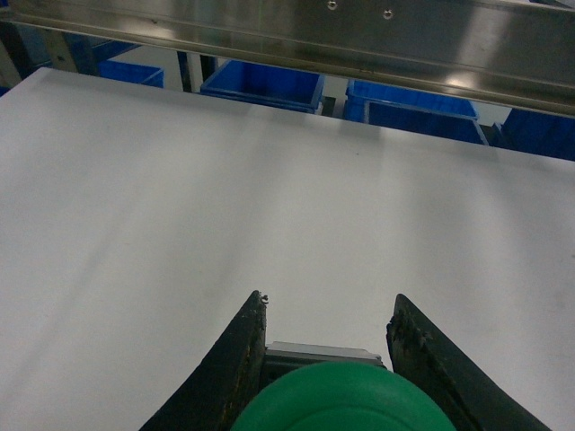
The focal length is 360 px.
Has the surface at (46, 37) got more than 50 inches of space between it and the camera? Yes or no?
No

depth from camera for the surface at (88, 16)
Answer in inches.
17.2

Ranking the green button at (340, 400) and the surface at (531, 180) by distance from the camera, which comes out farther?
surface at (531, 180)

